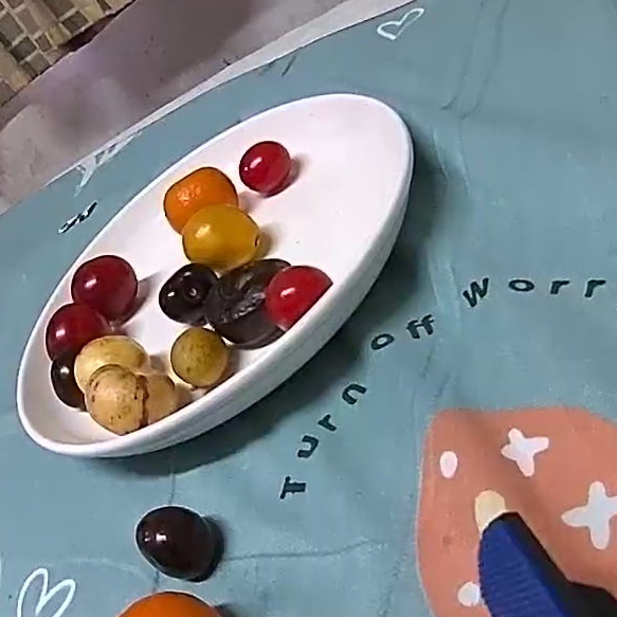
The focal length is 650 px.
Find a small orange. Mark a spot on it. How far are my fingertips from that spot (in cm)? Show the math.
Where the fingertips would meet: pixel (248, 525), depth ≈ 12.9 cm
Small orange: pixel (206, 187), depth ≈ 37.8 cm
Ahead = object depth − fingertip depth = 37.8 − 12.9 = 24.9 cm
Right of the fingertips ≈ -2.3 cm
Down from the fingertips ≈ -13.0 cm
Straight-line distance = √(ahead² + right² + down²) = √(24.9² + (-2.3)² + (-13.0)²) = 28.2 cm
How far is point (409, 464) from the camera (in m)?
0.21
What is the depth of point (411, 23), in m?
0.45
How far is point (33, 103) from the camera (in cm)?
119.0
